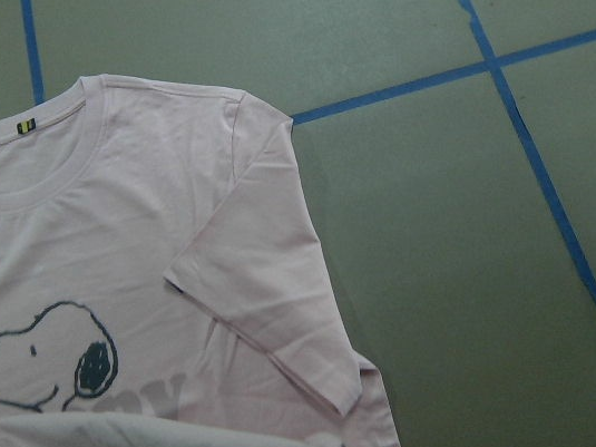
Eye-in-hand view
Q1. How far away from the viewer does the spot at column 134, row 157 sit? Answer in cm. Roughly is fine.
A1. 44

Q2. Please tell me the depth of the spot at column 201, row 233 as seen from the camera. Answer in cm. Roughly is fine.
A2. 42

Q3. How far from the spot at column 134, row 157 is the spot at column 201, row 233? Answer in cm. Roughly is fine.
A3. 9

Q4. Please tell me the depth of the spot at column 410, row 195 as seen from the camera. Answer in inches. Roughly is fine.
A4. 16

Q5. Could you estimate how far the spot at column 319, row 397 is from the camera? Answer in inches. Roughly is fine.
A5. 15

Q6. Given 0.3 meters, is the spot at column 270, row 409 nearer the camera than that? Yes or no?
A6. No

